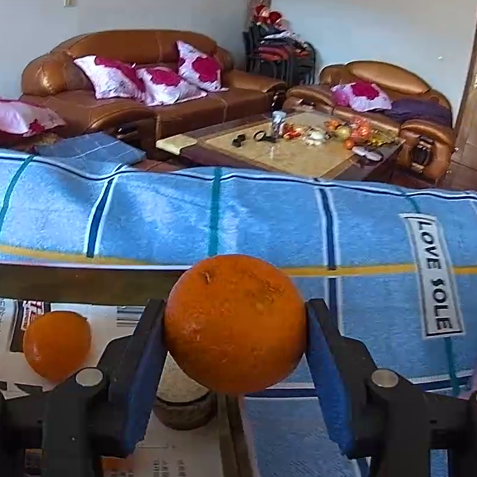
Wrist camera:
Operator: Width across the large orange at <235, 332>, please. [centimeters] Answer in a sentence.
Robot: Measured across, the large orange at <235, 332> comes to 4.3 cm.
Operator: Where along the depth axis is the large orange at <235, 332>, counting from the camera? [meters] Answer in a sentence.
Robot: The distance between the lens and the large orange at <235, 332> is 0.098 m.
